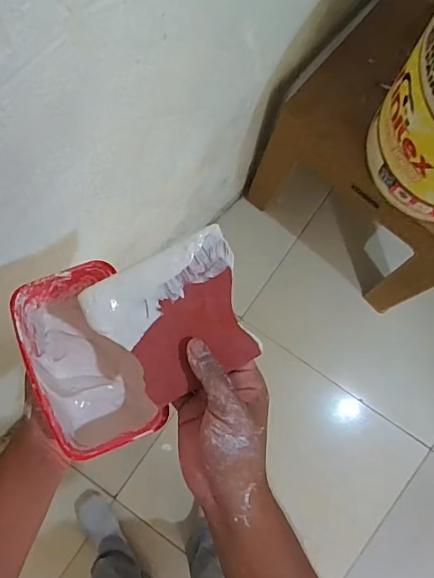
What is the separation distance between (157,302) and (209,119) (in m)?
0.481

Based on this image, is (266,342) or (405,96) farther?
(266,342)

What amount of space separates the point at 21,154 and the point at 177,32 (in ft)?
0.708

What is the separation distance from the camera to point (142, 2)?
429 mm

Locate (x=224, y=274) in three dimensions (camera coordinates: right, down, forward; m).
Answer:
(0.005, -0.011, 0.356)

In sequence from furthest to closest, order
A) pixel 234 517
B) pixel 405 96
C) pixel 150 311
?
pixel 405 96
pixel 150 311
pixel 234 517

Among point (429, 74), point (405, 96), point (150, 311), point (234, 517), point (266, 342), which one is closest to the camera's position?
point (234, 517)

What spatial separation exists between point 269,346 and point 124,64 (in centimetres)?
91.1

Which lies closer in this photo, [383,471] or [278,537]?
[278,537]

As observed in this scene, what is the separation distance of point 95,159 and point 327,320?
93.6 cm

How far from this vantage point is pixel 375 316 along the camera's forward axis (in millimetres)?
1290

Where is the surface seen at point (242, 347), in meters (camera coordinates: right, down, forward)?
(0.019, 0.047, 0.356)

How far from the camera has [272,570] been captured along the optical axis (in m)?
0.318

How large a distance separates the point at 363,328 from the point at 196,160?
0.745 metres

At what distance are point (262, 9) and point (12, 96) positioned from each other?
39.8 centimetres

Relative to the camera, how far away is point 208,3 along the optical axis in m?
0.514

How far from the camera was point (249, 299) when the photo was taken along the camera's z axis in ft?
4.317

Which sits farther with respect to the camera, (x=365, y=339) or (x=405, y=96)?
(x=365, y=339)

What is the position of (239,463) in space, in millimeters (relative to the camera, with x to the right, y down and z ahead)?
(16, 123, 313)

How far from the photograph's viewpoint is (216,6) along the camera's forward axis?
53.3 cm

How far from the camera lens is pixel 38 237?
1.887 ft

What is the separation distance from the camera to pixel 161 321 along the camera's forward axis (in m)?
0.355

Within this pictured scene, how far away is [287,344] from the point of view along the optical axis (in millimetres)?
1334
